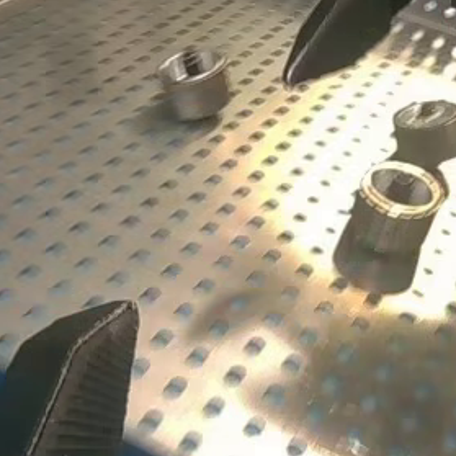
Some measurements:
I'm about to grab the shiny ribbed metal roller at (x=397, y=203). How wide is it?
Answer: 3.2 cm.
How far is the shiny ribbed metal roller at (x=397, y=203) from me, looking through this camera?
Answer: 26.4 cm.
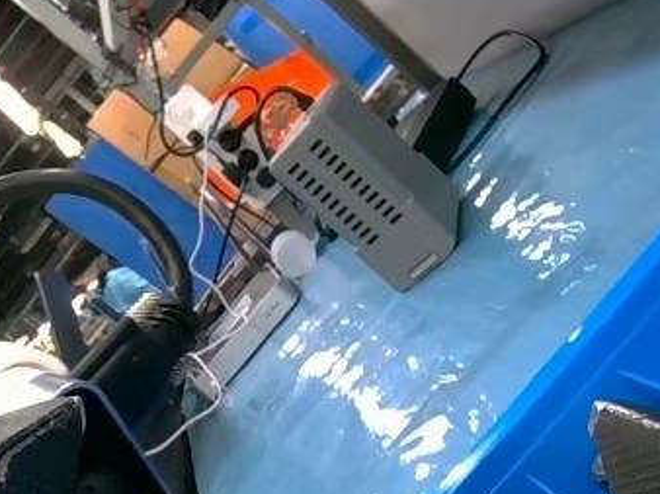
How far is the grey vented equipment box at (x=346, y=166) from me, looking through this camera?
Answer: 66.7 cm.
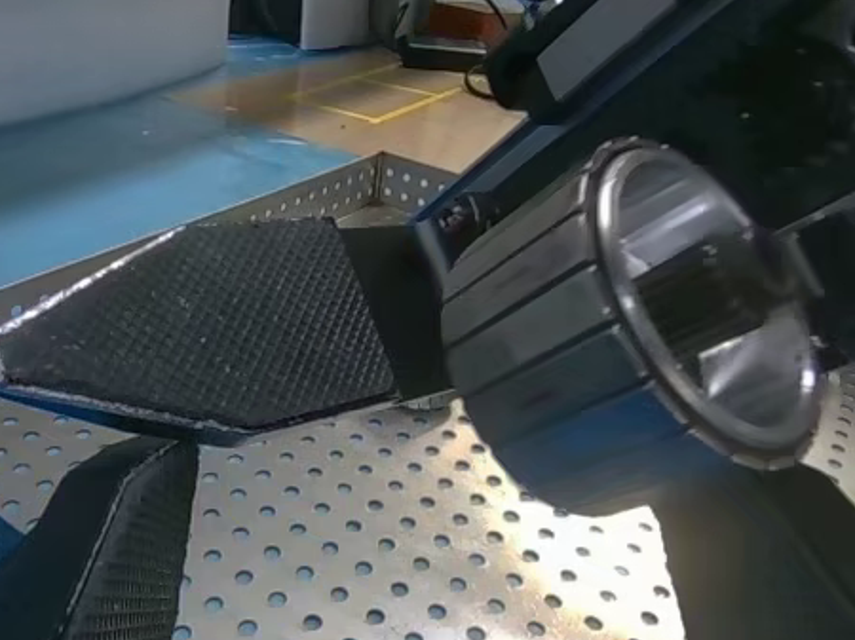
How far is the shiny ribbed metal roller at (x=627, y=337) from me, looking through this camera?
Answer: 6.4 cm.
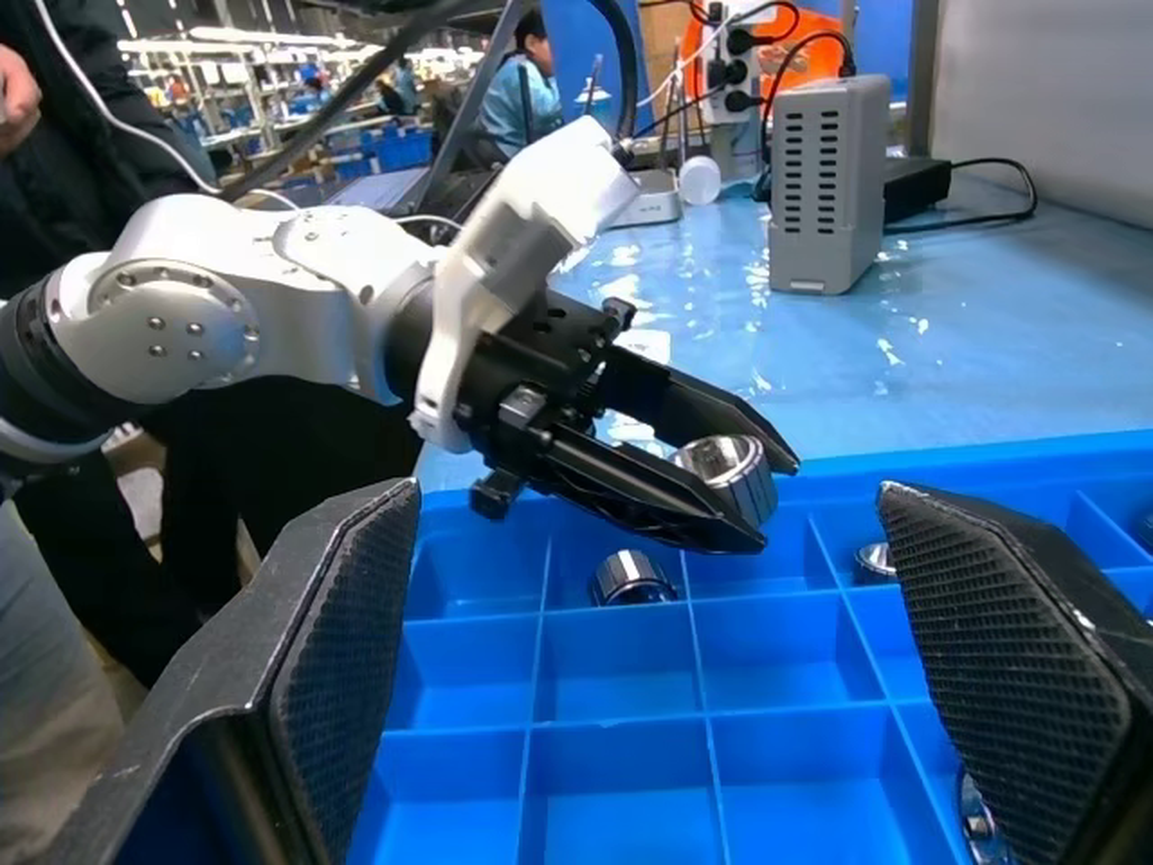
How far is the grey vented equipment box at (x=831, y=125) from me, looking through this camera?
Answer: 57.3 cm.
